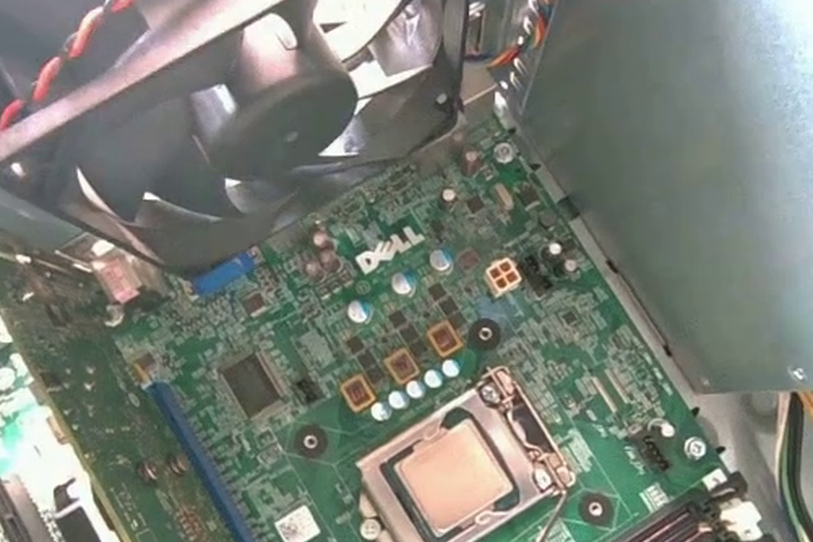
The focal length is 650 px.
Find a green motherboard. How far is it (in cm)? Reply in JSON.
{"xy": [357, 328], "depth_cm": 24.2}
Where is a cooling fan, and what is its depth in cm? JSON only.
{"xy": [292, 65], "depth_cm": 13.5}
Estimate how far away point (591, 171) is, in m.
0.23
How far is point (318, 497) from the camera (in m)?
0.23
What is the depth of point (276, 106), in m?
0.14
